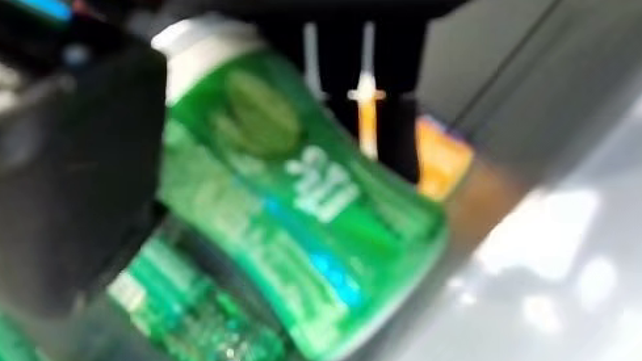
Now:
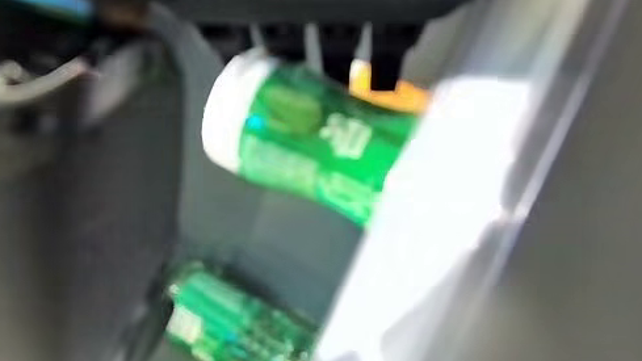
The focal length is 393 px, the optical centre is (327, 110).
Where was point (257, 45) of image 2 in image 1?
hidden
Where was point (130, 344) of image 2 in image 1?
on the gripper
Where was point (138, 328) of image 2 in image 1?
on the gripper
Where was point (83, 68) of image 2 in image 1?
moved
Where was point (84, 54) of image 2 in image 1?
on the gripper
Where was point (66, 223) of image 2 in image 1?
on the gripper
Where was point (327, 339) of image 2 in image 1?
out of view
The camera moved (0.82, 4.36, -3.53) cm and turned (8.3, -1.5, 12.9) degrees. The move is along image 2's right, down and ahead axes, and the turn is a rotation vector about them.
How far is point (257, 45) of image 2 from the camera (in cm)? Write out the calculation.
In image 1: hidden, so can't triangulate
Estimated depth ≈ 16.6 cm
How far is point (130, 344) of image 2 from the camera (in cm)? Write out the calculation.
In image 1: it moves with the camera, so can't triangulate
Estimated depth ≈ 9.7 cm
